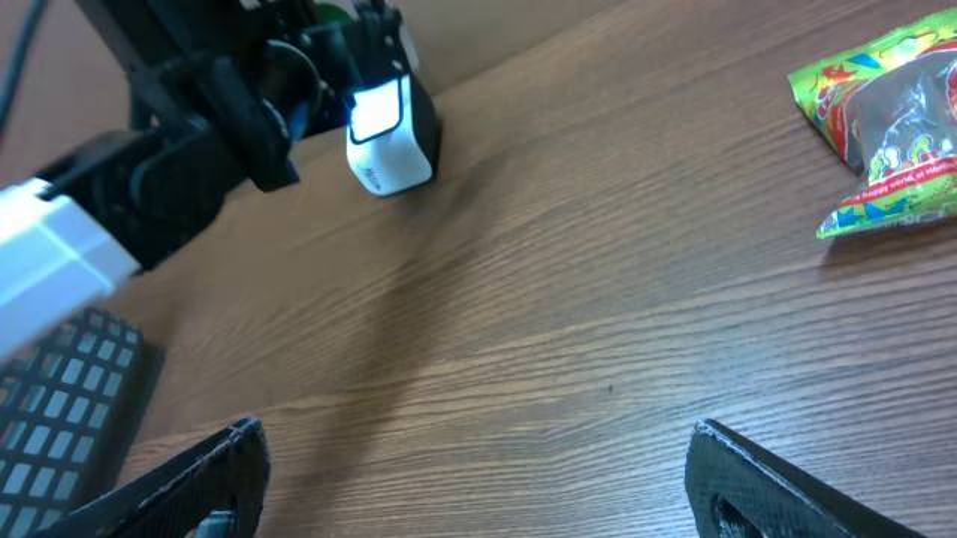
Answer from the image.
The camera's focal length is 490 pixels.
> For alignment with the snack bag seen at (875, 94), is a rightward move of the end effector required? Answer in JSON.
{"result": true}
